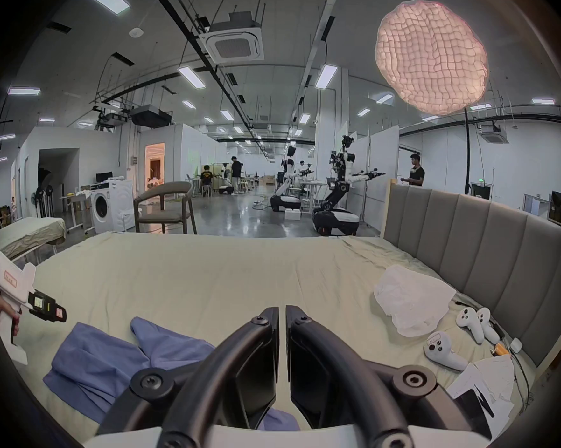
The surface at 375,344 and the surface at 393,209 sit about 84 cm from each other.
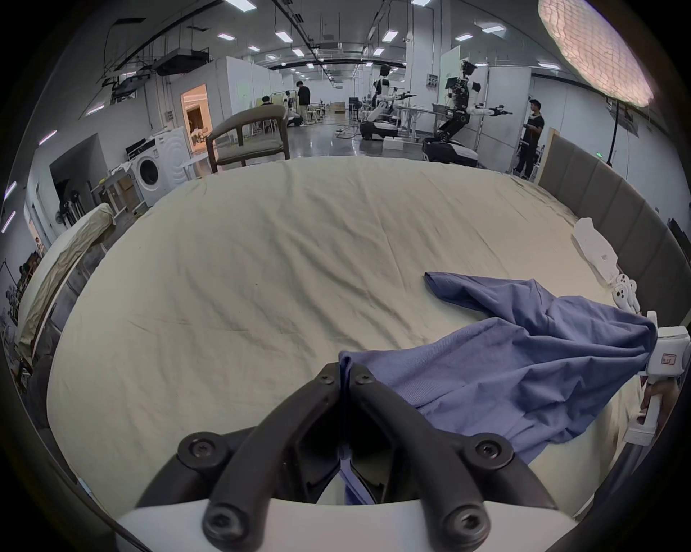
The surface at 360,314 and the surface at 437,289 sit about 12 cm from each other.
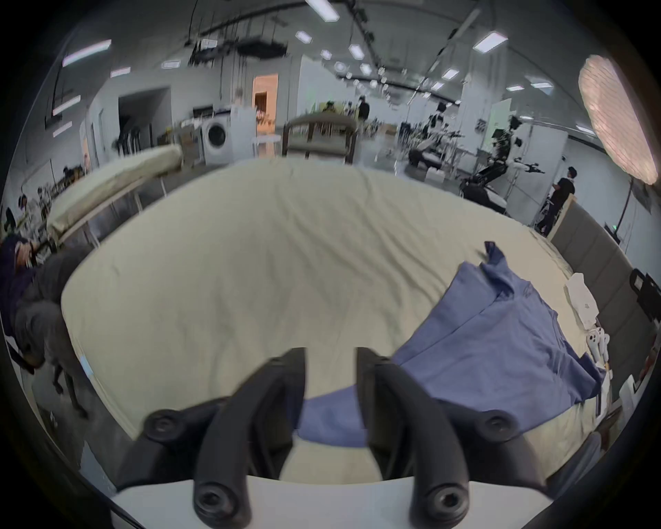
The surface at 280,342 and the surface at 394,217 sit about 44 cm from each other.
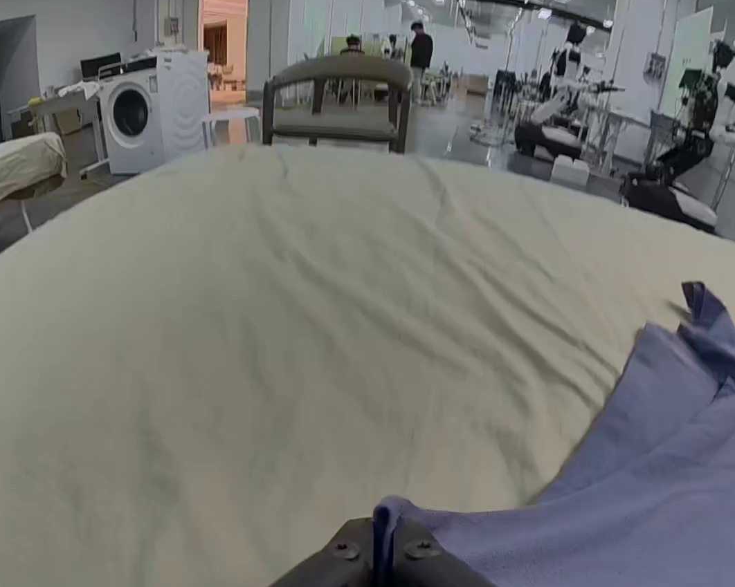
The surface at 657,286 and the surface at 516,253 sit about 23 cm from each other.
